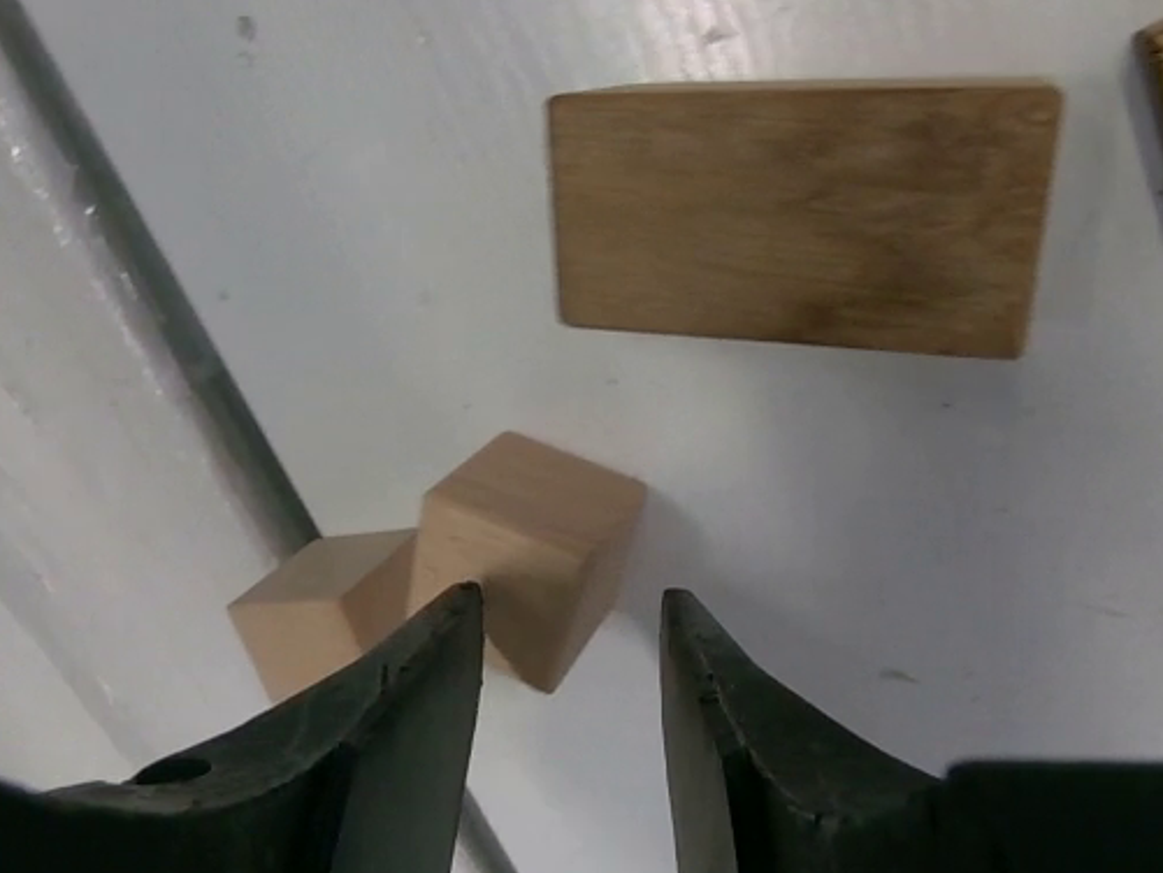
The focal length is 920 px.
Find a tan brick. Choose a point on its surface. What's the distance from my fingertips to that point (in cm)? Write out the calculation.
Where the fingertips would meet: at (568, 607), depth ≈ 14.9 cm
Tan brick: at (804, 214), depth ≈ 10.8 cm
Ahead = object depth − fingertip depth = 10.8 − 14.9 = -4.1 cm
Right of the fingertips ≈ 2.9 cm
Down from the fingertips ≈ -5.1 cm
Straight-line distance = √(ahead² + right² + down²) = √((-4.1)² + 2.9² + (-5.1)²) = 7.2 cm
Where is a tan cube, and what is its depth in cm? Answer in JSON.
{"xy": [530, 551], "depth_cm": 14.4}
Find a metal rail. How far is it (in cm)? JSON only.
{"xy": [119, 268], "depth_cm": 18.8}
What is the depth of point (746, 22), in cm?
12.7
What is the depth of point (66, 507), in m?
0.22
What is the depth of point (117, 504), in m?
0.22
